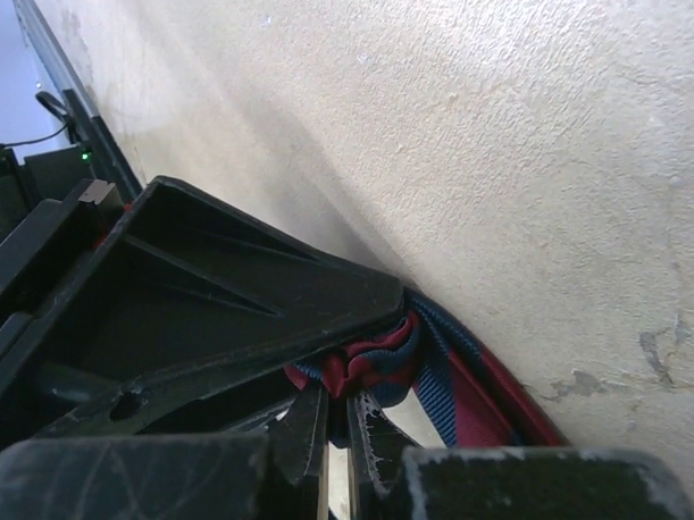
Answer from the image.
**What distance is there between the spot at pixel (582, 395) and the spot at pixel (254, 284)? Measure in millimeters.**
The spot at pixel (582, 395) and the spot at pixel (254, 284) sit about 90 millimeters from each other.

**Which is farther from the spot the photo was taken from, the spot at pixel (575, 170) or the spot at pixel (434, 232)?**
Given the spot at pixel (575, 170) and the spot at pixel (434, 232), the farther one from the lens is the spot at pixel (434, 232).

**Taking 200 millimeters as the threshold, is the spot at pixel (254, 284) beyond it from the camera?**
No

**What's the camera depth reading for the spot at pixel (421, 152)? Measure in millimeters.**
Along the camera's viewing axis, the spot at pixel (421, 152) is 133 millimeters out.

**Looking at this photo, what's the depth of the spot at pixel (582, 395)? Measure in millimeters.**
Measured from the camera, the spot at pixel (582, 395) is 116 millimeters away.

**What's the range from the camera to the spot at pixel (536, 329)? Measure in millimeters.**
The camera depth at the spot at pixel (536, 329) is 121 millimeters.

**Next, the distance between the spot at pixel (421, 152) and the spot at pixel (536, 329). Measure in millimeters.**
As the crow flies, the spot at pixel (421, 152) to the spot at pixel (536, 329) is 54 millimeters.

